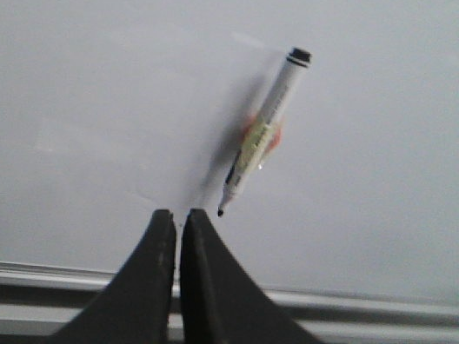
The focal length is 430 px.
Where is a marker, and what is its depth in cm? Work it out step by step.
Position in the image: (253, 152)
Endpoints: (229, 201), (300, 49)
Size in the image = √((300 - 229)² + (201 - 49)²) = 168 px
Actual size ≈ 11.6 cm
Distance from the camera = focal length · actual size / size in the image = 430 · 11.6 / 168 = 29.7 cm
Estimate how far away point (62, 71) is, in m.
0.259
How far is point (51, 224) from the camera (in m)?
0.311
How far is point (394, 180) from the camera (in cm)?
36.2
